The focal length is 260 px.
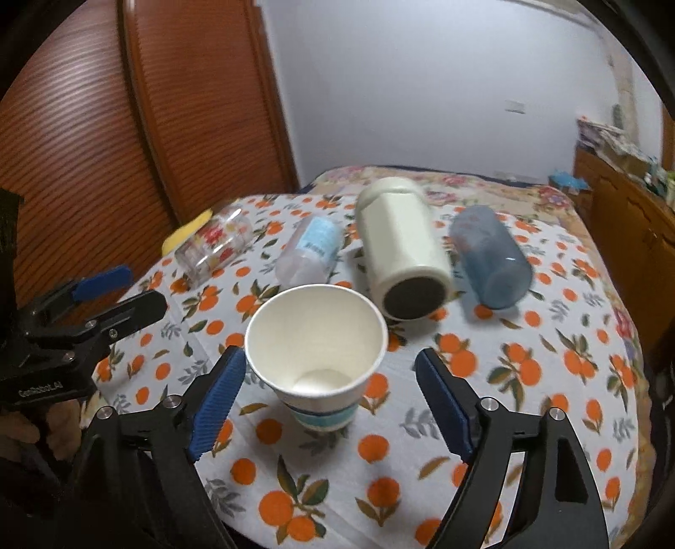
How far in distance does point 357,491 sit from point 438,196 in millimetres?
1118

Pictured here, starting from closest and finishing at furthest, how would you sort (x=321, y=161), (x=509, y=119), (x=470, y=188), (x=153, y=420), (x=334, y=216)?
(x=153, y=420) < (x=334, y=216) < (x=470, y=188) < (x=509, y=119) < (x=321, y=161)

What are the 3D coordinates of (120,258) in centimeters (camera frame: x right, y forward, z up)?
(-65.6, 61.5, 6.9)

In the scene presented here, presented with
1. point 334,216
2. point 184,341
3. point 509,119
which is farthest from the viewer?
point 509,119

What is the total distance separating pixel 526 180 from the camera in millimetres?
1557

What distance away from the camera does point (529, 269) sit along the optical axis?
0.178 m

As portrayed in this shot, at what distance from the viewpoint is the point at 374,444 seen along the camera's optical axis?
0.148 m

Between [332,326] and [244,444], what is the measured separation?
0.113m

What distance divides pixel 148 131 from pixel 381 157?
71.70 inches

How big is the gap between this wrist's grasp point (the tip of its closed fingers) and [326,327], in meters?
0.028

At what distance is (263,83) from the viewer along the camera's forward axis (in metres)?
0.983

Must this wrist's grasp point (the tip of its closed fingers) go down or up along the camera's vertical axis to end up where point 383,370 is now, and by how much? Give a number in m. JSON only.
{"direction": "down", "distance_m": 0.034}

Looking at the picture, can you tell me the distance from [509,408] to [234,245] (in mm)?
356

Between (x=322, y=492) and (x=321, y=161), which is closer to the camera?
(x=322, y=492)

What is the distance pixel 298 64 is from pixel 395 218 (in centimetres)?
227.2

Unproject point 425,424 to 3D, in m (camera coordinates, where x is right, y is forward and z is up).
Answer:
(0.066, 0.152, -0.100)

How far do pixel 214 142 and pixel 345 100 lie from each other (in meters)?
1.409

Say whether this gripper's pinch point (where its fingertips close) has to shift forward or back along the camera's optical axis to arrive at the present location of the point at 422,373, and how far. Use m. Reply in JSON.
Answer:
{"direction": "back", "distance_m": 0.024}

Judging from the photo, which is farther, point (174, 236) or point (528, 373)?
point (174, 236)

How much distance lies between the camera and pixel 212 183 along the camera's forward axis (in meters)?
0.886

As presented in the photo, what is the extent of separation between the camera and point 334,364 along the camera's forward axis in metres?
0.163

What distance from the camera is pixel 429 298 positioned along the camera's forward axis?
0.199 m

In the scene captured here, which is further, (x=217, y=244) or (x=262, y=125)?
(x=262, y=125)

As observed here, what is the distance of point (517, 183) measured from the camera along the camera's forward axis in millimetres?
1070

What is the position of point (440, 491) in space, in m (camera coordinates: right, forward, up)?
(0.069, 0.112, -0.133)

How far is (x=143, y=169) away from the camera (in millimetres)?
632

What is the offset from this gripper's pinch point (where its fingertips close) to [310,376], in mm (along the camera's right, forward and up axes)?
(-14, 32, -26)
